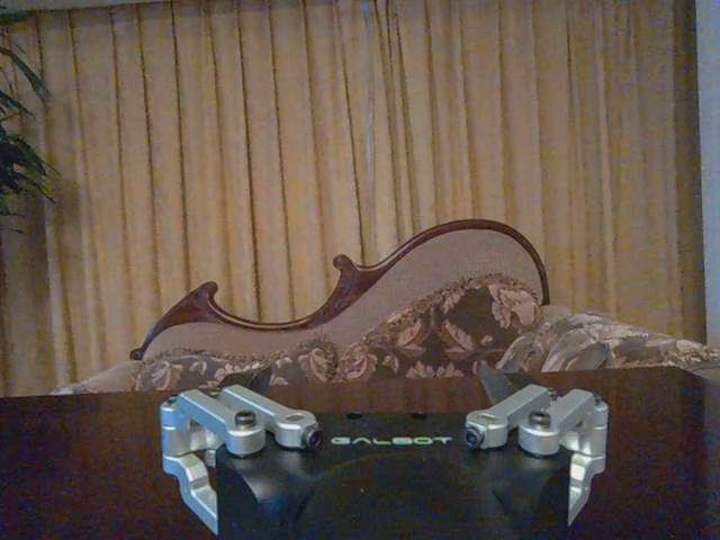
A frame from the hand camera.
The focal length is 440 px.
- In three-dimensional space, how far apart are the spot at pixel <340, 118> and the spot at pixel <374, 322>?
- 1.12 m
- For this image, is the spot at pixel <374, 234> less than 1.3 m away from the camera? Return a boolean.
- false
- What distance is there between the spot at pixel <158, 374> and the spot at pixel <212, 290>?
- 0.41 m
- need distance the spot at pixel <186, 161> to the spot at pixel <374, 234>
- 1.04 m
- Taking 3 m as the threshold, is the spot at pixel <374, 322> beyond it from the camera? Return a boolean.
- false
